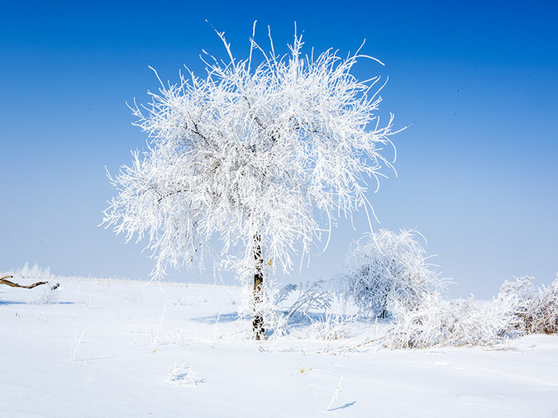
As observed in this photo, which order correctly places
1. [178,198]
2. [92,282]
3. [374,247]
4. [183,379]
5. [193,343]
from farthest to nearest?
[92,282] > [374,247] > [178,198] > [193,343] > [183,379]

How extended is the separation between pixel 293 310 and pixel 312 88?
4900 millimetres

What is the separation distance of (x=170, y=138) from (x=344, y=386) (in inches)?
264

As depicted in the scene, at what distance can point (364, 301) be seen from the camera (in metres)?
12.9

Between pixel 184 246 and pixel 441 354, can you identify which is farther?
pixel 184 246

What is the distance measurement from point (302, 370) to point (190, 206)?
5981mm

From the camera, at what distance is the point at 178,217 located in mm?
9778

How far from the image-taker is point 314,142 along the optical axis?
897 centimetres

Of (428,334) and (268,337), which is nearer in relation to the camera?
(428,334)

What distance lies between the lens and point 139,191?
9.62m

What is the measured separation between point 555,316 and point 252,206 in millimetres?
7482

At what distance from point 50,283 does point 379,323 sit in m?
12.6

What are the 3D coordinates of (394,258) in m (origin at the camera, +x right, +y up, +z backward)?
(3.13, -1.33, -12.60)

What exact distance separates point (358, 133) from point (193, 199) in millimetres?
3529

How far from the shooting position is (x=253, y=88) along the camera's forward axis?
29.6ft

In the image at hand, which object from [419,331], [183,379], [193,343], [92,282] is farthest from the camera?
[92,282]

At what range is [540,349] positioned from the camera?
8.35 m

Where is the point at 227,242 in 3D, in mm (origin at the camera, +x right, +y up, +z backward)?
(-1002, -653, -9210)

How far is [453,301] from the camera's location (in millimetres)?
10297

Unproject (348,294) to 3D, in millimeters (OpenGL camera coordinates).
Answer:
(1946, -2394, -13099)

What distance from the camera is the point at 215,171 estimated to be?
30.4ft

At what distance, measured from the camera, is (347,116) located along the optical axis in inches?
349

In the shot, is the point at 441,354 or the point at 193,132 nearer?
the point at 441,354
